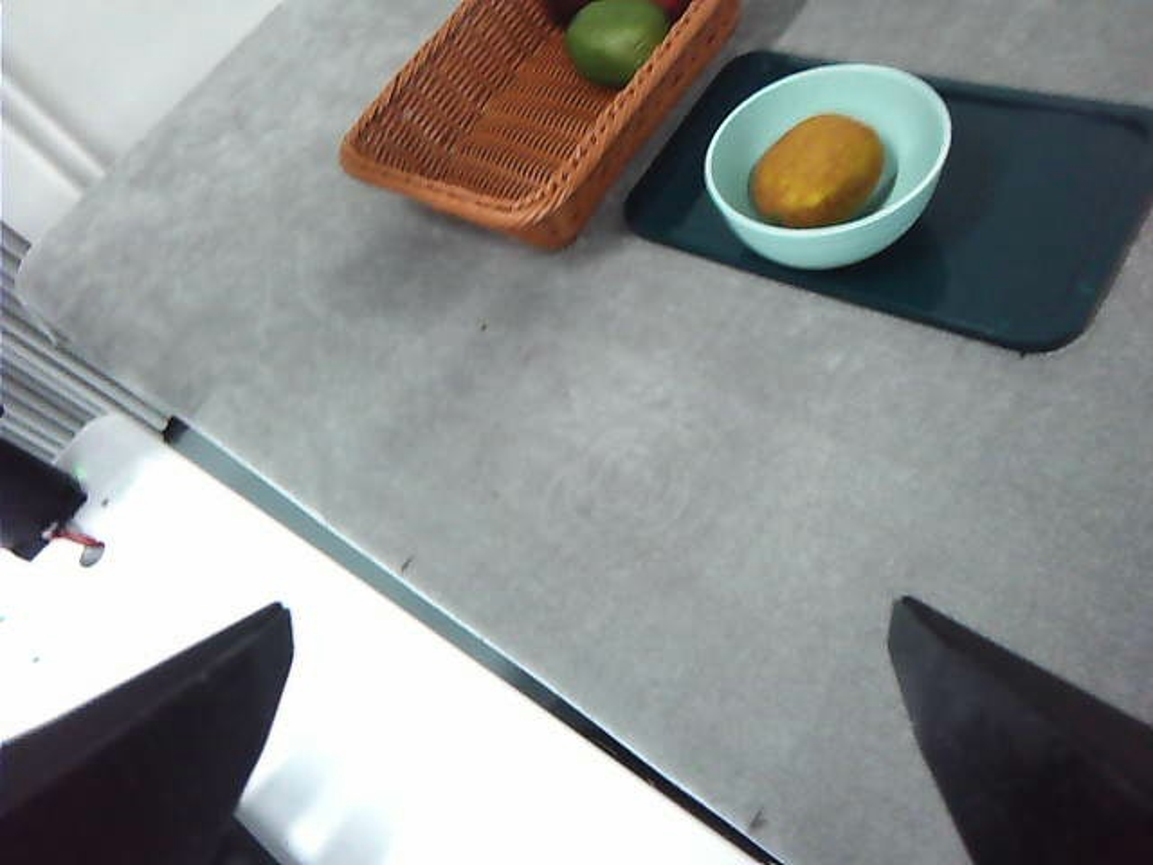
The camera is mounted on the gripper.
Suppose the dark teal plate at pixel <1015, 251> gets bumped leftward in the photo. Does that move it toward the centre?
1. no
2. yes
2
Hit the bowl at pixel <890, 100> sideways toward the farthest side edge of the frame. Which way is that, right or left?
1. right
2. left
2
